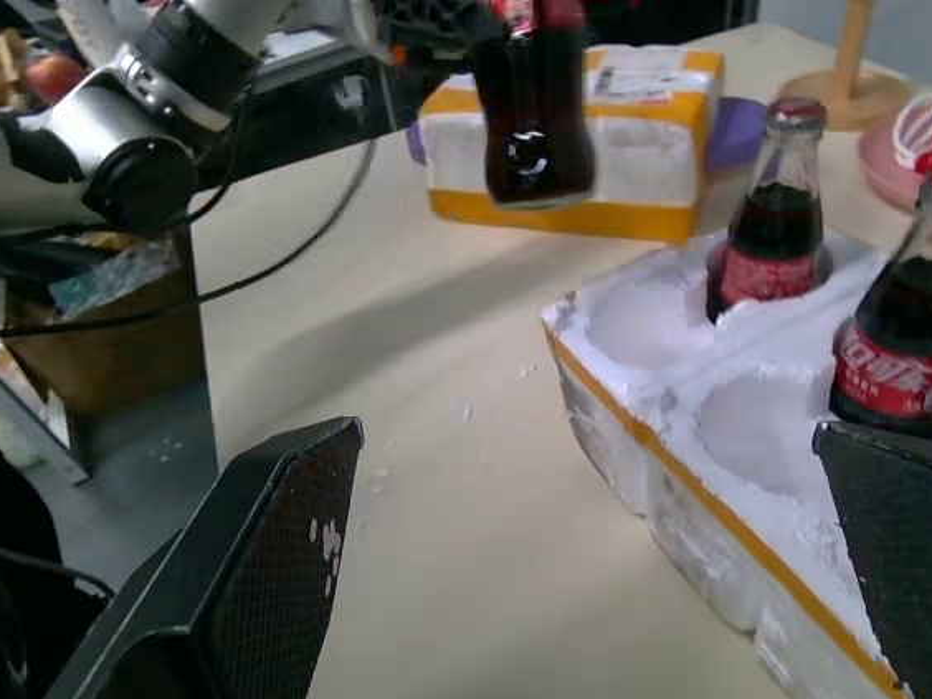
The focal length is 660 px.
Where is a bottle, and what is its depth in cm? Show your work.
Pixel: (769, 260)
Edges: (764, 299), (768, 111)
Apparent size = sqrt((768 - 764)^2 + (299 - 111)^2) = 188 px
Real size: about 9.1 cm
Distance = focal length * real size / apparent size = 660 * 9.1 / 188 = 31.9 cm
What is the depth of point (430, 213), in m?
0.63
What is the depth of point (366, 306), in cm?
54.5
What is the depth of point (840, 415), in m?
0.30
